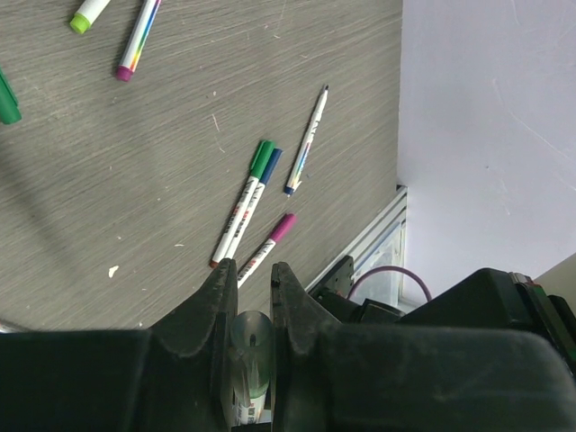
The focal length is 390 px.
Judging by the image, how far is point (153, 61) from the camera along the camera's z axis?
0.28 meters

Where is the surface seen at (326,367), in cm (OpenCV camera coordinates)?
(0.4, 1.4, 3.7)

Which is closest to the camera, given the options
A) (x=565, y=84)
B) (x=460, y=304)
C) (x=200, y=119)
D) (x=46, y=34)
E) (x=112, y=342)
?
(x=112, y=342)

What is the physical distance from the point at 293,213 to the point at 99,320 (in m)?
0.25

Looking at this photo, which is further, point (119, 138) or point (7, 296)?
point (119, 138)

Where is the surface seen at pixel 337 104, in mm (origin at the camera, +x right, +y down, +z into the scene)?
(61, -139, 493)

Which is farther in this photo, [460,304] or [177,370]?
[460,304]

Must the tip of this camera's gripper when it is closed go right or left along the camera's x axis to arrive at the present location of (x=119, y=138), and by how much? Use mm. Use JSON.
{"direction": "left", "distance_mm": 108}

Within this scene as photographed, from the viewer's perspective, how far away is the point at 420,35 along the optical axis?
0.58m

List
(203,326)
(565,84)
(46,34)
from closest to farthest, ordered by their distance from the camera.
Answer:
(203,326)
(46,34)
(565,84)

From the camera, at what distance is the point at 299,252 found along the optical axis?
0.51m

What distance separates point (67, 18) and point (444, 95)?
54.2 centimetres

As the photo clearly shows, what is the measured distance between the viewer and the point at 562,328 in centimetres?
13.2

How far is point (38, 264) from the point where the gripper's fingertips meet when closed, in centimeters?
18.4

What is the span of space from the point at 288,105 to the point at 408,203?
0.43 meters

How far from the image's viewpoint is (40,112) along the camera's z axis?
0.23 meters

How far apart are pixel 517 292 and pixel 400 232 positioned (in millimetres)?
664

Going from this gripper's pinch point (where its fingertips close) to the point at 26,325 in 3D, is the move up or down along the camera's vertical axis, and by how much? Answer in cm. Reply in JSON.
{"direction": "down", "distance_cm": 5.7}

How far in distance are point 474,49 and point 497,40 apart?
28 millimetres

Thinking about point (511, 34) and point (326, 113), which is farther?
point (511, 34)

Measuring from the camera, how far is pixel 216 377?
0.07 meters

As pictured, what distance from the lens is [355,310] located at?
533 mm

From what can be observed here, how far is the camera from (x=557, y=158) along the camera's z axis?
0.58 m

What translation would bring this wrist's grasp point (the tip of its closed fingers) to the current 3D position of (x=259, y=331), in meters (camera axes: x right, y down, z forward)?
(0.005, 0.019, -0.022)

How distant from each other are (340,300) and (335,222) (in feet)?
0.36

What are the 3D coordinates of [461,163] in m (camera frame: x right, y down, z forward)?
(0.282, -0.086, 0.661)

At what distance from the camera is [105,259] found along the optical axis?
0.29 metres
